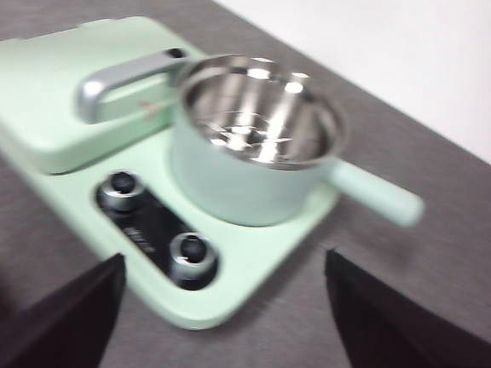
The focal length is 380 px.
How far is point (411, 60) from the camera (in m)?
0.65
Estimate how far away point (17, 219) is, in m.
0.37
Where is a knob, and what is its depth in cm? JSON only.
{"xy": [120, 191], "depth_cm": 32.6}
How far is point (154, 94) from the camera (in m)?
0.40
